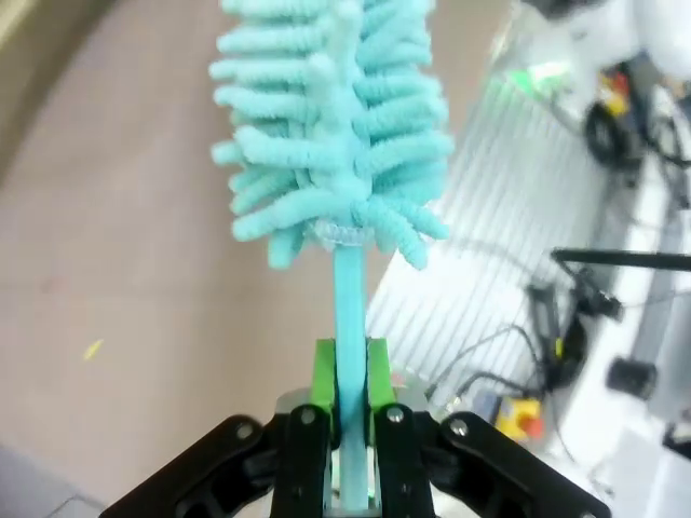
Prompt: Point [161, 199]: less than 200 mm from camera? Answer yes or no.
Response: No

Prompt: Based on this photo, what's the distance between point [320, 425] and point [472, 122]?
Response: About 678 mm

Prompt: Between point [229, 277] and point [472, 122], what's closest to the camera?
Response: Point [229, 277]

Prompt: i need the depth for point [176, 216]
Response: About 383 mm

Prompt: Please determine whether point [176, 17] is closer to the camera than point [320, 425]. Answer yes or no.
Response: No

